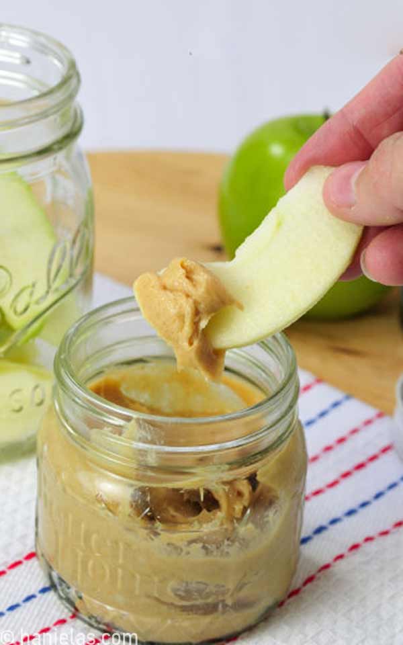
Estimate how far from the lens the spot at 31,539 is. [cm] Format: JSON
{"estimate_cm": 54.3}
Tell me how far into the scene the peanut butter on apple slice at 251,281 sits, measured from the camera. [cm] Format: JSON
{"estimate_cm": 48.5}
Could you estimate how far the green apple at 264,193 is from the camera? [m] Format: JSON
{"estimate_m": 0.684}
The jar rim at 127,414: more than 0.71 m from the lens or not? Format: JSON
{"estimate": false}
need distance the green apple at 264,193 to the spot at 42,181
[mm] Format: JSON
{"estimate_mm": 129}
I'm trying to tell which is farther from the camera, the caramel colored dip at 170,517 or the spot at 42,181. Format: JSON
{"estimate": "spot at 42,181"}
